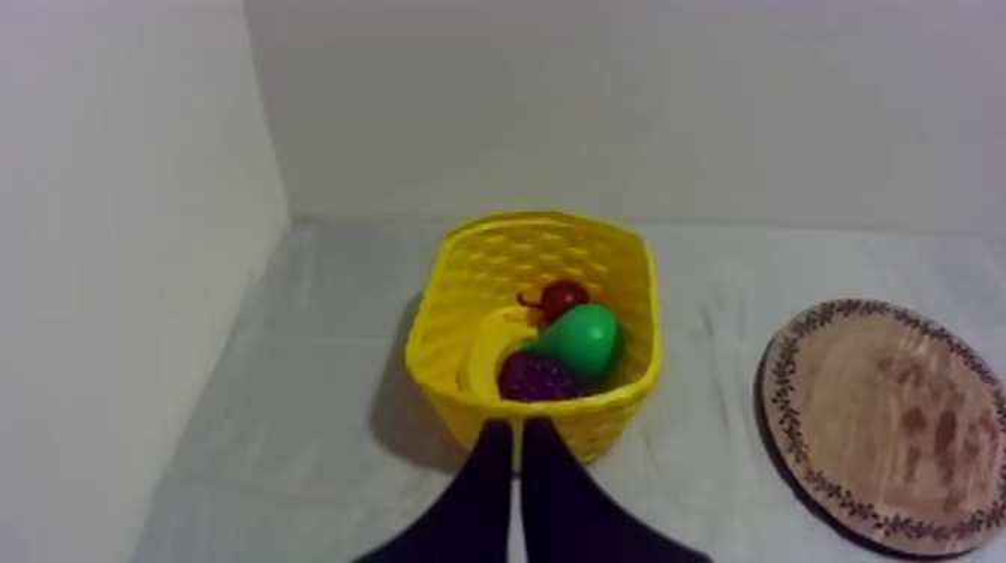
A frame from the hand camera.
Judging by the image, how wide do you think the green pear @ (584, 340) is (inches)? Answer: 2.5
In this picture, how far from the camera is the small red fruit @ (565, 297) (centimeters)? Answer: 56.1
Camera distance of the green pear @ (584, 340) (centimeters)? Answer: 48.8
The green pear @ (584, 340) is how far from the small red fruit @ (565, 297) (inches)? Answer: 3.2
